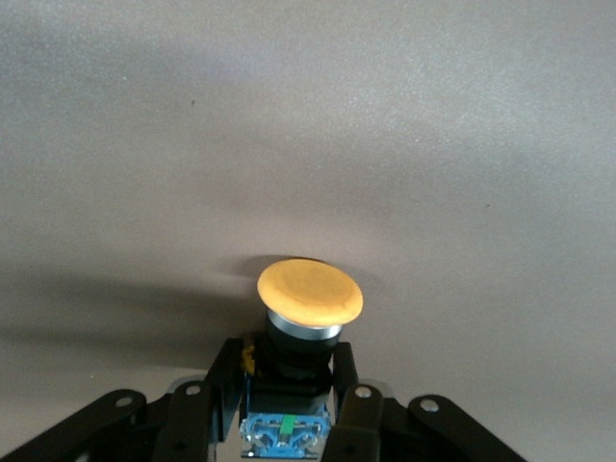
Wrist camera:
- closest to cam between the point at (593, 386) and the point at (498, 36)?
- The point at (498, 36)
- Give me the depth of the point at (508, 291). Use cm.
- 17.4 centimeters
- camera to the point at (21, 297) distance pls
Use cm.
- 14.0 centimeters
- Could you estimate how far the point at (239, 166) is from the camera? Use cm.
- 13.6 centimeters
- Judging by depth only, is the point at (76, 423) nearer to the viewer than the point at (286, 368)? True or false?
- True
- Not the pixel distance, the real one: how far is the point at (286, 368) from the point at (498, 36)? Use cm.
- 14.2 centimeters
